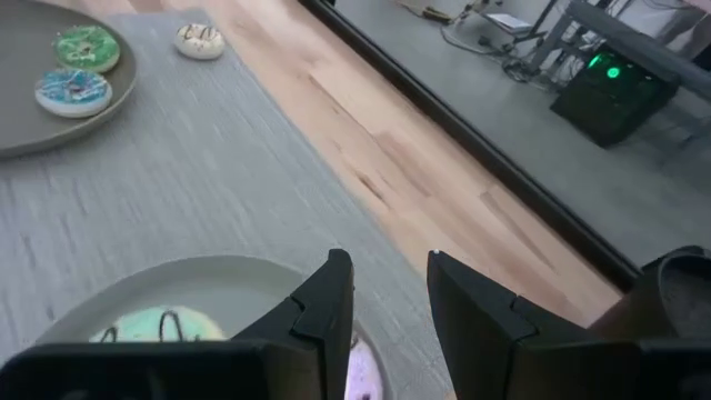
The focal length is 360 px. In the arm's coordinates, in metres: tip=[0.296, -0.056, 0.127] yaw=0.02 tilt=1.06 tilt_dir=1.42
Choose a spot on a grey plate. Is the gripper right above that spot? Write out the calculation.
Grey plate: pixel (33, 131)
Where the gripper would land: (304, 377)
Offset right in the image ≈ -0.219 m
Offset up in the image ≈ 0.153 m
Image right, in the arm's axes = (cos(yaw), sin(yaw)) = (cos(0.02), sin(0.02)) = (1.000, 0.020)
Image up, in the arm's axes = (-sin(yaw), cos(yaw)) = (-0.020, 1.000)
Move = offset right · image right + offset up · image up = -0.219 · (1.000, 0.020) + 0.153 · (-0.020, 1.000) = (-0.222, 0.149) m
New position = tip + move = (0.296, -0.056) + (-0.222, 0.149) = (0.074, 0.093) m
Length of the move = √((-0.222)² + 0.149²) = 0.267 m
Lined up (within 0.02 m)? 0.267 ≥ 0.02, so no
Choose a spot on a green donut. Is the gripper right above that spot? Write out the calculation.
Green donut: pixel (87, 50)
Where the gripper would land: (304, 377)
Offset right in the image ≈ -0.218 m
Offset up in the image ≈ 0.244 m
Image right, in the arm's axes = (cos(yaw), sin(yaw)) = (cos(0.02), sin(0.02)) = (1.000, 0.020)
Image up, in the arm's axes = (-sin(yaw), cos(yaw)) = (-0.020, 1.000)
Move = offset right · image right + offset up · image up = -0.218 · (1.000, 0.020) + 0.244 · (-0.020, 1.000) = (-0.223, 0.240) m
New position = tip + move = (0.296, -0.056) + (-0.223, 0.240) = (0.073, 0.184) m
Length of the move = √((-0.223)² + 0.240²) = 0.328 m
Lined up (within 0.02 m)? 0.328 ≥ 0.02, so no
